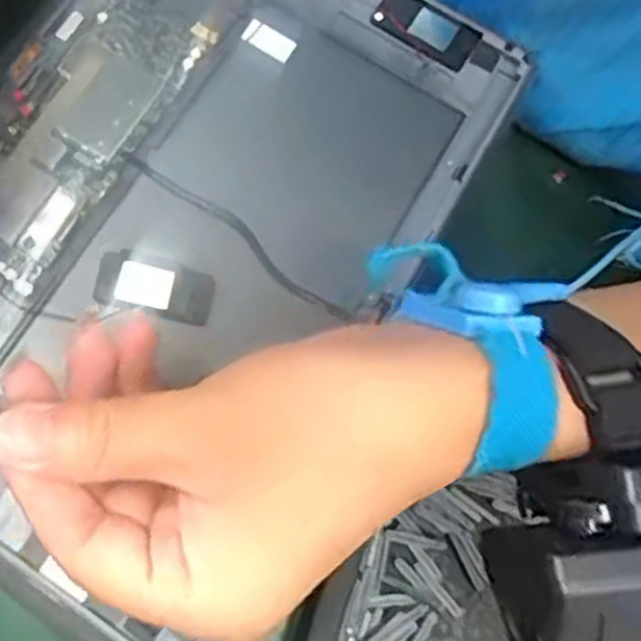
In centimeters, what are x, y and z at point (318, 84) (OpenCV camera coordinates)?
(-0.1, -9.2, 30.6)

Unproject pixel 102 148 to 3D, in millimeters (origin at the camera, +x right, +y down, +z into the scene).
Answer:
(-80, -63, 279)

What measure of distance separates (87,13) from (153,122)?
0.053m

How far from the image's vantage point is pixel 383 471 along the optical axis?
0.208 meters

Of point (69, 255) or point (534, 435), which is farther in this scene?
point (69, 255)

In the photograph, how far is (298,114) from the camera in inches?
11.95

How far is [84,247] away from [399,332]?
0.114 m

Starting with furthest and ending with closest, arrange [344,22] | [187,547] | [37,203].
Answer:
1. [344,22]
2. [37,203]
3. [187,547]

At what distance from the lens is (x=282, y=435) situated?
0.203 m

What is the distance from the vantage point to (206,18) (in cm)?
29.9

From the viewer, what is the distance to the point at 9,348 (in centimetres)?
26.3

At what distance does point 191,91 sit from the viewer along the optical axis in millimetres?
292

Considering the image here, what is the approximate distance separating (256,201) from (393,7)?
0.317 ft

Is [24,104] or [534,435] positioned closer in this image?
[534,435]

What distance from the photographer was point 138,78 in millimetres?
287

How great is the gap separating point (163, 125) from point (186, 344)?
0.082 meters

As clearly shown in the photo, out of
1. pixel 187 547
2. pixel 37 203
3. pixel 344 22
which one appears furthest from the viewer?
pixel 344 22

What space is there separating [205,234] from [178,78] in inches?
2.41

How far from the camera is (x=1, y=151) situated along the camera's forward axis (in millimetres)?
272

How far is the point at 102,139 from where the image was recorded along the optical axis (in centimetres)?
28.0

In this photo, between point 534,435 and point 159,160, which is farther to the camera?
point 159,160

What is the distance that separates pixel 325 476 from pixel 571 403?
67 millimetres

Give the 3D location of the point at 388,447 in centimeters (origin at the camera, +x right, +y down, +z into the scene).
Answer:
(1.5, 3.0, 20.7)
